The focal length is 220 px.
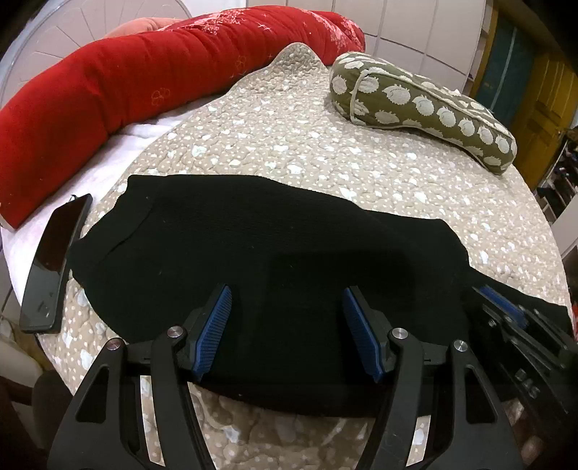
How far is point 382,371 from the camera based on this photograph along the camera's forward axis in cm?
5.9

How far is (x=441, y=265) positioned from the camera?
0.13 m

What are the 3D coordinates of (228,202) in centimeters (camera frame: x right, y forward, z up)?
(-3.9, 14.4, 2.3)

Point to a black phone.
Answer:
(54, 263)

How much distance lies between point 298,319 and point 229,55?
0.42m

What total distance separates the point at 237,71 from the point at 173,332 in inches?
17.44

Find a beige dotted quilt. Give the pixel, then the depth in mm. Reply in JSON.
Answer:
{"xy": [325, 152], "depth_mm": 245}

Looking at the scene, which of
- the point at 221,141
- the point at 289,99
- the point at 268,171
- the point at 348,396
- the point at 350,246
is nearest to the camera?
the point at 348,396

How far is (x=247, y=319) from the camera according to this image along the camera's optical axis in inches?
4.42

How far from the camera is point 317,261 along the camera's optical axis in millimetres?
130

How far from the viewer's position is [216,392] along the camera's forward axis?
3.68 inches

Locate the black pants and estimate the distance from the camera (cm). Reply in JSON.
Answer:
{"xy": [274, 260], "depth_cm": 13.0}

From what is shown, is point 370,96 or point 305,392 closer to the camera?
point 305,392

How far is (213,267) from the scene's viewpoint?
12.7 centimetres

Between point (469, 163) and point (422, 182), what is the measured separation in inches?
7.37

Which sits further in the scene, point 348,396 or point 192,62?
point 192,62

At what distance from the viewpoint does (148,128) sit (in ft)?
0.84

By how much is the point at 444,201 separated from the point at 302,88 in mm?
370

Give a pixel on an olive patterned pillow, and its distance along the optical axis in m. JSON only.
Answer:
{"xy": [426, 105], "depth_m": 0.250}

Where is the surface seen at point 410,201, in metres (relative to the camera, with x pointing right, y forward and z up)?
(0.130, 0.205, 0.037)

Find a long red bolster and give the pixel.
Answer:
(108, 94)

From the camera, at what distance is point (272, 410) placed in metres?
0.09
